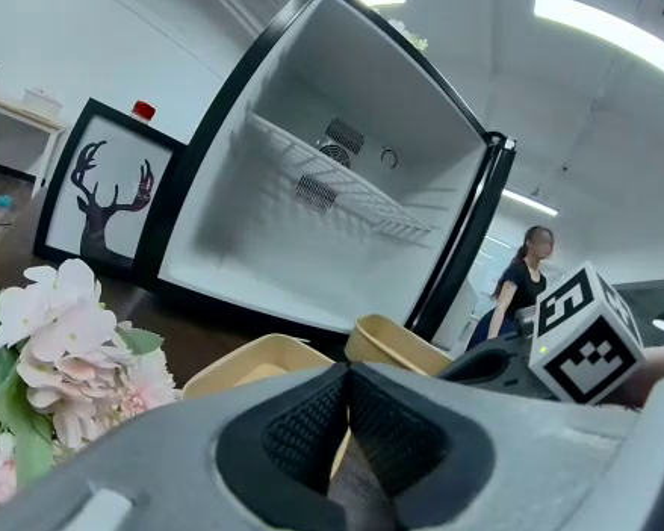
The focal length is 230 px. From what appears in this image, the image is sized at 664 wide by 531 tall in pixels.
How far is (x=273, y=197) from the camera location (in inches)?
17.67

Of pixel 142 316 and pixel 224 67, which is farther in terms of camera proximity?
pixel 224 67

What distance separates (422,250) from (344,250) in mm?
197

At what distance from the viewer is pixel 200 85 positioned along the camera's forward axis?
2.12 meters

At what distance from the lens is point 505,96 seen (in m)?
2.15

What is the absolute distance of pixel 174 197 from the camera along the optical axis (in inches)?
8.42

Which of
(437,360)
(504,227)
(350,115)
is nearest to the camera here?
(437,360)

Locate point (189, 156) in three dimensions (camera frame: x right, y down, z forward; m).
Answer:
(-0.152, -0.112, 0.206)

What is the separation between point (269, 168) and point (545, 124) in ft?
13.04

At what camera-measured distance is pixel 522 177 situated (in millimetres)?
3322

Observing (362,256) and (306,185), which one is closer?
(306,185)

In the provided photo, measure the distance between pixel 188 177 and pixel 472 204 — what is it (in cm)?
43.1

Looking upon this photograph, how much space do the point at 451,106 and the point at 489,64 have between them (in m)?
3.27

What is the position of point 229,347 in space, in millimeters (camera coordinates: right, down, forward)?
(-127, 101, 265)

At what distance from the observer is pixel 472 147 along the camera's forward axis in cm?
35.8

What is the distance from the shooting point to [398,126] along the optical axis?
1.376 ft

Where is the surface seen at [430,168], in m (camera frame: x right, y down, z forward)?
(0.216, -0.214, 0.450)

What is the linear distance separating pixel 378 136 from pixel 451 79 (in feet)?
11.45

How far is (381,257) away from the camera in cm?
50.2

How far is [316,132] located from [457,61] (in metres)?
3.40

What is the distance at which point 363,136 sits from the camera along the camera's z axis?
0.47 metres

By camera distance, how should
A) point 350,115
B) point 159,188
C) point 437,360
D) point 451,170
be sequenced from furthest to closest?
point 350,115, point 451,170, point 437,360, point 159,188

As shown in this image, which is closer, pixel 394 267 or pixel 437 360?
pixel 437 360
